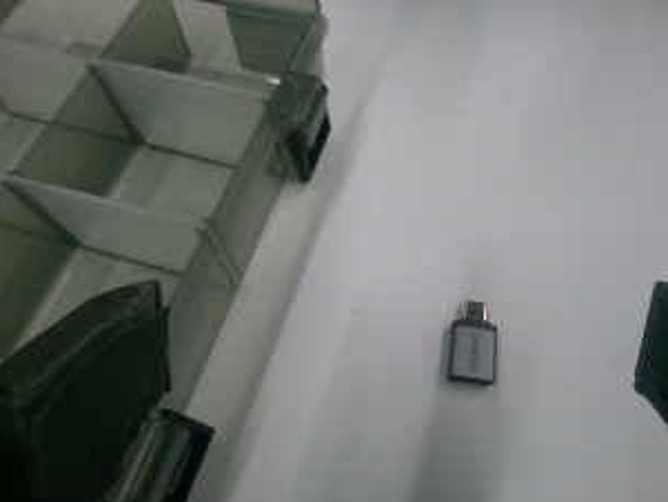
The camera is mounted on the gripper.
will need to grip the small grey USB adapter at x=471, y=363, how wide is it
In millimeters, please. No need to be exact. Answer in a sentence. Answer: The small grey USB adapter at x=471, y=363 is approximately 14 mm in width.
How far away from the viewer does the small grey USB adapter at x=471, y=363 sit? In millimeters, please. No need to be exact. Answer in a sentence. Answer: From where the picture was taken, the small grey USB adapter at x=471, y=363 is about 149 mm away.
